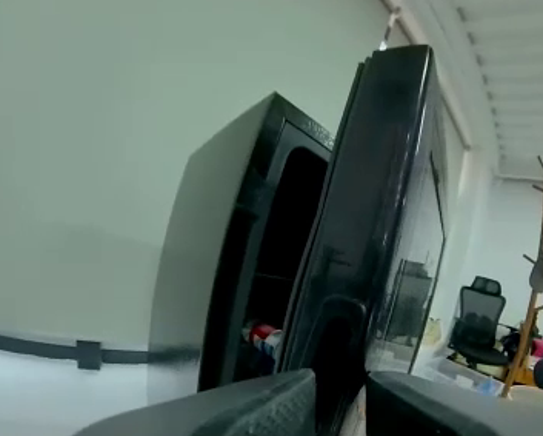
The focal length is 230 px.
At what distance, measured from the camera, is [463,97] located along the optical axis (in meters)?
1.584

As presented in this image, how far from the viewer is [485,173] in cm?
199.3

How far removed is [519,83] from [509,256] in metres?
2.141

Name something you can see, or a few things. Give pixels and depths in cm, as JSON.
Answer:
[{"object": "door", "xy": [382, 205], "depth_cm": 10.0}]

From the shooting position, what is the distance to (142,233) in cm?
69.4

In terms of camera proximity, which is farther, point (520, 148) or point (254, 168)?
point (520, 148)

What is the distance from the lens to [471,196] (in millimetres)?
1893

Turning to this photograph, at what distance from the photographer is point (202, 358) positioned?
18.9cm

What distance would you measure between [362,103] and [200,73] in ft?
2.619

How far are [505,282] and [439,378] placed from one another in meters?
2.028

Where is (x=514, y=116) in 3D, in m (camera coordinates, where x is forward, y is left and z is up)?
(1.578, -2.459, 1.257)

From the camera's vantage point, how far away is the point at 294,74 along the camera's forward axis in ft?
2.983

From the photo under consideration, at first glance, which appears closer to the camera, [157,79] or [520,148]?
[157,79]

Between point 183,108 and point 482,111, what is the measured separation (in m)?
2.694

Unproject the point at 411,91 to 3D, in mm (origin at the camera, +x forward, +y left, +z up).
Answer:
(105, -70, 71)

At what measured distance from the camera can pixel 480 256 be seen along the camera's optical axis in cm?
223.5

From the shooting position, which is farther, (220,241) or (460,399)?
(220,241)

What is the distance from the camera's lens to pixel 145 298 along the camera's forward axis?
27.49 inches
